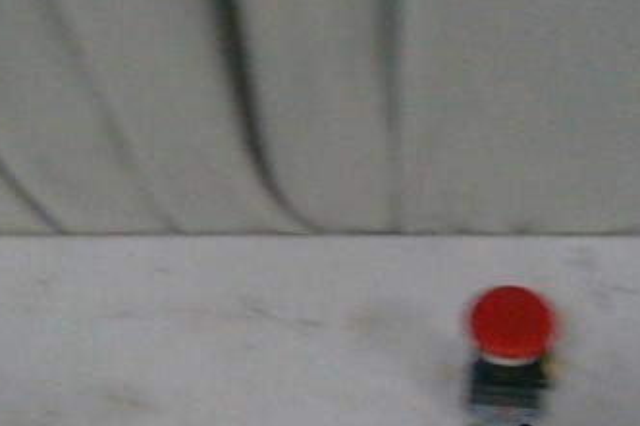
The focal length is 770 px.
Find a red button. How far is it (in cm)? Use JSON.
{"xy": [511, 317], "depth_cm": 32.4}
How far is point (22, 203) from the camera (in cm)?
48.0
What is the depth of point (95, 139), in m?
0.413
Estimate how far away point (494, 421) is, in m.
0.364
